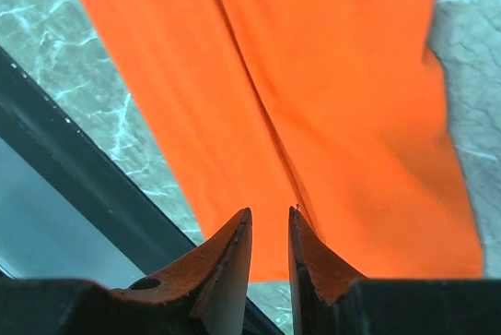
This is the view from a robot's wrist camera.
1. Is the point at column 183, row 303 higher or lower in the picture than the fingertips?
In the picture, the point at column 183, row 303 appears lower than the fingertips.
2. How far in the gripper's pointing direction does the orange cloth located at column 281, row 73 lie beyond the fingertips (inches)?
3.8 inches in the pointing direction.
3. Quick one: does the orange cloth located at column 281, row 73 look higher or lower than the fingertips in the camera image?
In the camera image, the orange cloth located at column 281, row 73 appears higher than the fingertips.
